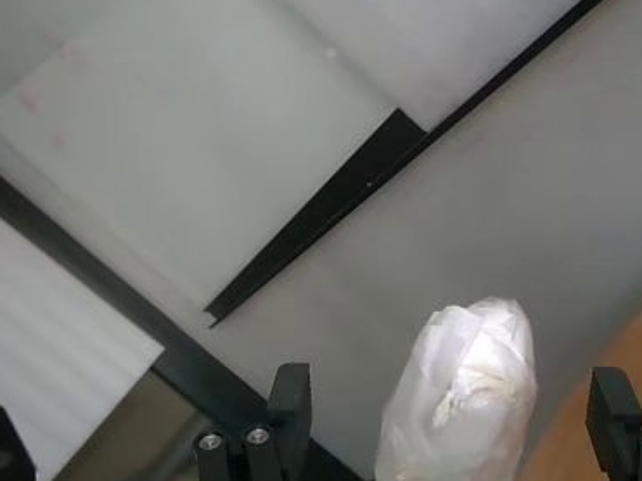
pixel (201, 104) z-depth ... 3.6 ft
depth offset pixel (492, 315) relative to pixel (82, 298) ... -6.8 ft
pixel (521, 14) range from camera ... 1.8 ft
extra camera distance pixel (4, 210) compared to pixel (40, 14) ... 3.5 ft
